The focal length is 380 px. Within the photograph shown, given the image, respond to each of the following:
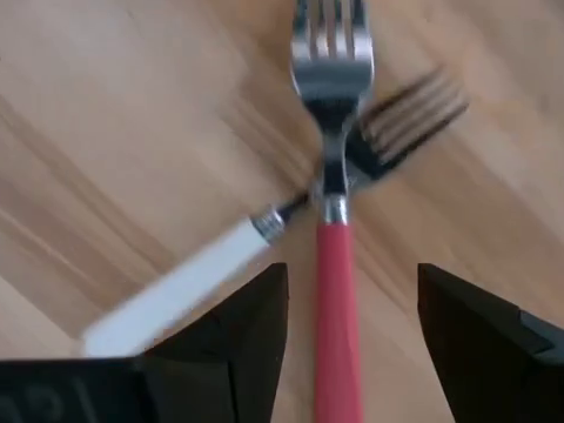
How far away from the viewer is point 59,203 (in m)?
0.158

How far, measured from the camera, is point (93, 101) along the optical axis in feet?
0.505

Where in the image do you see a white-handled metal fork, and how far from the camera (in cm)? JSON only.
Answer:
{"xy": [214, 264], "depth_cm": 14.7}

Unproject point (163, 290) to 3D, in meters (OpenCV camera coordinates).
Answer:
(-0.045, 0.030, 0.150)

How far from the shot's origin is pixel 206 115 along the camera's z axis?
0.150m

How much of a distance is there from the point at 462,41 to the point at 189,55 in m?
0.104

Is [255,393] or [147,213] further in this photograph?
[147,213]

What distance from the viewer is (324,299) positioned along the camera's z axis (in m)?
0.144

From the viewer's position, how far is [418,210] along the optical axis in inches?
5.69

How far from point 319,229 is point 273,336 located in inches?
2.57

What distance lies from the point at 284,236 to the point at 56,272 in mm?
93

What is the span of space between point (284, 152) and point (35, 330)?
12.4 centimetres

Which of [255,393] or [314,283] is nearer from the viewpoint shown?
[255,393]

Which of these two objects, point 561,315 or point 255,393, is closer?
point 255,393

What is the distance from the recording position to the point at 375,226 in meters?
0.147

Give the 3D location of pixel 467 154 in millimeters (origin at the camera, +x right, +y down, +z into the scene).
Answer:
(72, -22, 141)

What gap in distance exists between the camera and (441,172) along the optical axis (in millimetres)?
143

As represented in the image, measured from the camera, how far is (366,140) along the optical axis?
0.142 metres

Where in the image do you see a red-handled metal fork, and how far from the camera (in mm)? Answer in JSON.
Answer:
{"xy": [335, 235], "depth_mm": 140}
